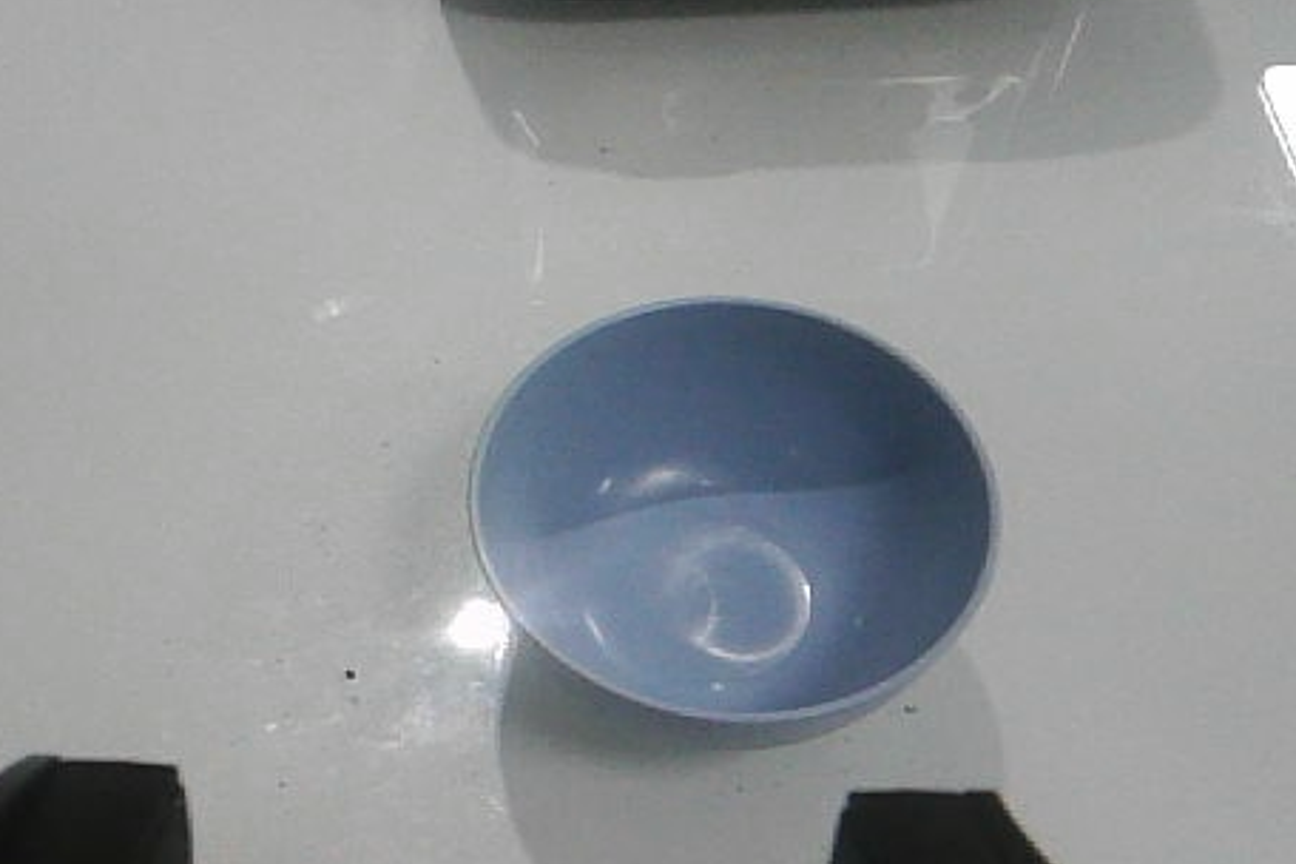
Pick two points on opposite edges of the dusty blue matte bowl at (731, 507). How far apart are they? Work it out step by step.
Real span ≈ 13.4 cm
Opposite edges: (478, 447), (988, 574)
Span in the image = √((988 - 478)² + (574 - 447)²) = 526 px
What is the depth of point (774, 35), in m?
0.545
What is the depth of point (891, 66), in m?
0.533
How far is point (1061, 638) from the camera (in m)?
0.394
